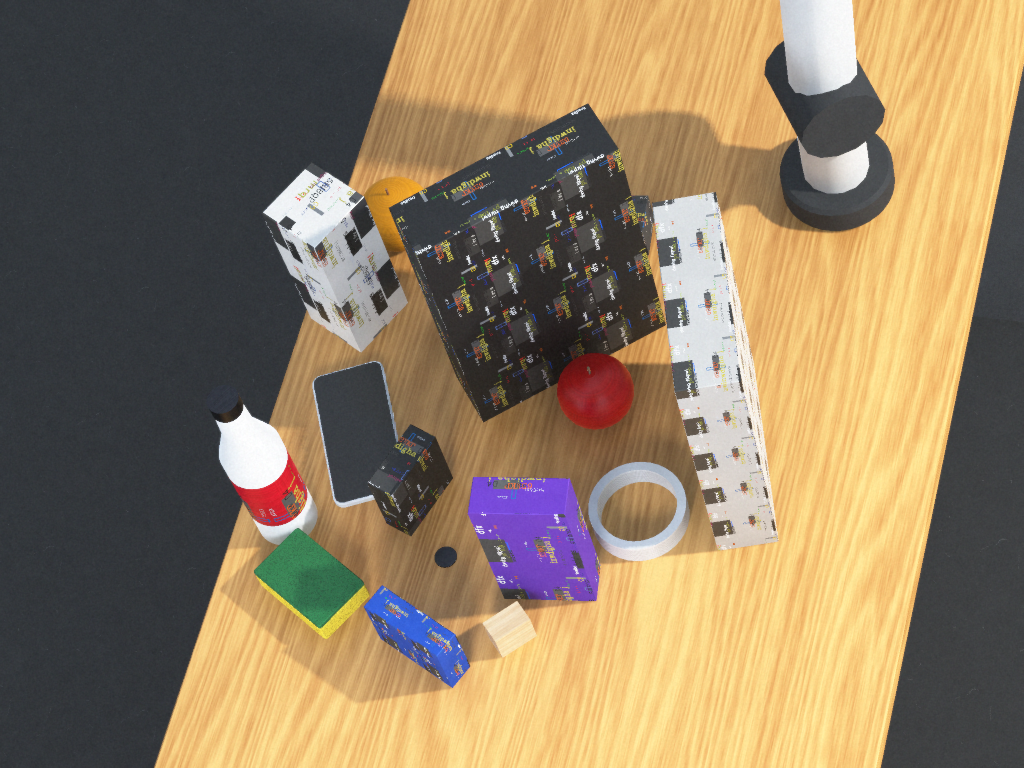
Is distance camera to the sponge at [312, 583] smaller than 5.9 m?
A: Yes
B: No
-> A
Is the bottle at [261, 469] out past 1.4 m from the camera?
A: No
B: Yes
-> B
Ranking the box at [535, 538] and pixel [318, 37] by distance from the camera, which comes out farther?
A: pixel [318, 37]
B: the box at [535, 538]
-> A
The coin at [445, 557] is less than 1 m from camera, true?
A: Yes
B: No
-> B
Tell me the distance from the camera to pixel [602, 385].
A: 4.26 m
B: 11.20 m
C: 6.91 m
D: 2.63 m
-> D
Pixel [477, 404] — depth?
A: 1.88 m
B: 1.32 m
C: 0.92 m
D: 2.68 m
-> D
